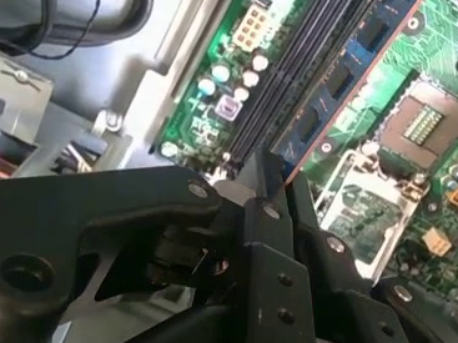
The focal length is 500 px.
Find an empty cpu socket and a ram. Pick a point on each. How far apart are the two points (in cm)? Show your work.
Empty cpu socket: at (419, 122), depth ≈ 26.2 cm
Ram: at (376, 41), depth ≈ 14.4 cm
Difference in the image plane ≈ 5.2 cm
Depth difference = 26.2 - 14.4 = 11.8 cm
Distance = √(difference in the image plane² + depth difference²) = √(5.2² + 11.8²) = 12.9 cm
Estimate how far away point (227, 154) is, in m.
0.26
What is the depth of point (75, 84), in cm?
26.4
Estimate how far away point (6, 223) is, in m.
0.07
